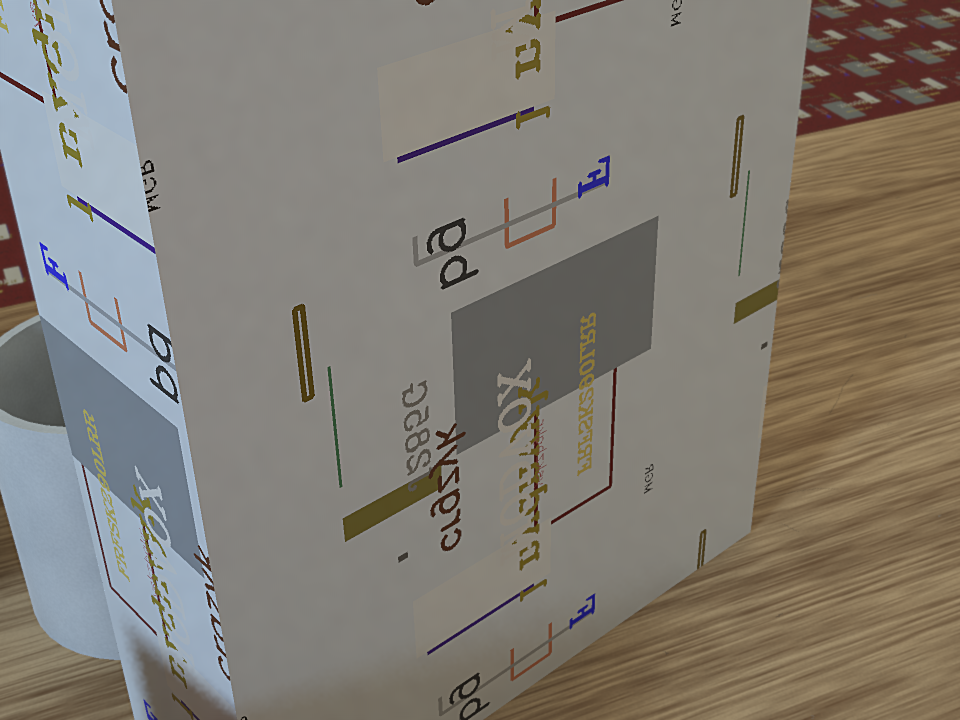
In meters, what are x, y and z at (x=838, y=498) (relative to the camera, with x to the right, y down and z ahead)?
(0.113, 0.044, 0.420)

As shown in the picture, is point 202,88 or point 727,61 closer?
point 202,88

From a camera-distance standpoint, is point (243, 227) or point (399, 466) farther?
point (399, 466)

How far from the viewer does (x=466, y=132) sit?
25.7cm

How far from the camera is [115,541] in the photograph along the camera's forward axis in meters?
0.298

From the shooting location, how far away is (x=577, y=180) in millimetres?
285

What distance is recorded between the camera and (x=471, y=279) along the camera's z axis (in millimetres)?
275

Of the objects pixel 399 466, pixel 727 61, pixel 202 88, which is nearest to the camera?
pixel 202 88

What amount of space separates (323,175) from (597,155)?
7.3 cm

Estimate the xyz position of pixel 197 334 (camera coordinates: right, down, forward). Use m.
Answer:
(-0.049, -0.004, 0.233)

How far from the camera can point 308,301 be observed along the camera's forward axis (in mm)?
247

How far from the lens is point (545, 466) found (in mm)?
319

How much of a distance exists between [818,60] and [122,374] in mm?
2784

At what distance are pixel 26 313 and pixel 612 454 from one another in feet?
0.950

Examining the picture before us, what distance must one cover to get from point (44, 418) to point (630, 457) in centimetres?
17.0

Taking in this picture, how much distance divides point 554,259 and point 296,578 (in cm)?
8.8

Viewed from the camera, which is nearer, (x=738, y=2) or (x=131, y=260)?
(x=131, y=260)

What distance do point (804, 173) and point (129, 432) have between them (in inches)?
17.01

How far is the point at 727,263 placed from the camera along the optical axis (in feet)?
1.108

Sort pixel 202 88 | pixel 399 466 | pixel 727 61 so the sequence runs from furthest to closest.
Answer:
pixel 727 61, pixel 399 466, pixel 202 88

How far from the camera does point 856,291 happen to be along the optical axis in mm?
528

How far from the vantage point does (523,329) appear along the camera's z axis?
0.293 metres

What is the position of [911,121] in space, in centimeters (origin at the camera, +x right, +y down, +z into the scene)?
(21.7, -12.0, 66.9)
